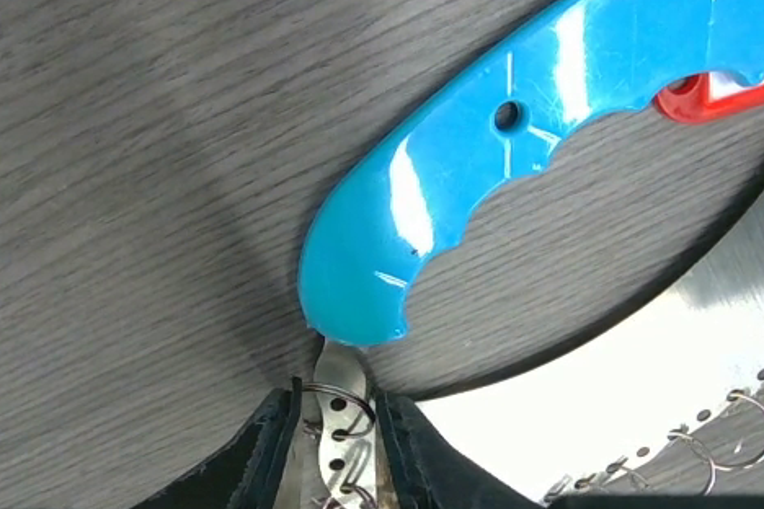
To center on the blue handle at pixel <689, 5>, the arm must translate right.
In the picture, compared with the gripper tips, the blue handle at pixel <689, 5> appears higher.
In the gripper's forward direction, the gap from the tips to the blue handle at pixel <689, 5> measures 42 mm.
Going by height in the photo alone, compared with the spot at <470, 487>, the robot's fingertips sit higher.
